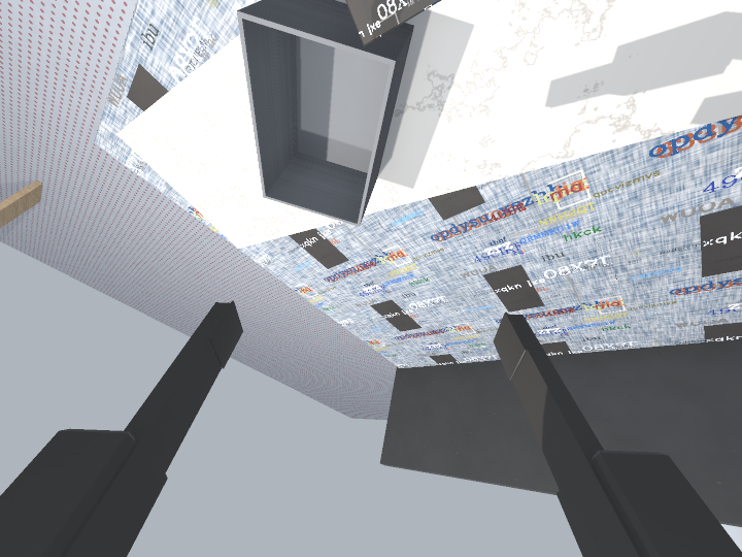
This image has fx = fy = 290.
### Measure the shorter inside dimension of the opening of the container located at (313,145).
about 3.9 in

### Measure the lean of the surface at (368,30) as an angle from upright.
about 90°

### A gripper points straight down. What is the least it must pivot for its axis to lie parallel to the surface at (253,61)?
about 1°

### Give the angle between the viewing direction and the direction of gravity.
about 53°

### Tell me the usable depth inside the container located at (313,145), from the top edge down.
about 3.6 in

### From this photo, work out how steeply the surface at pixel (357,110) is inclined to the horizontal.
about 0°

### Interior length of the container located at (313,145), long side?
about 5.6 in

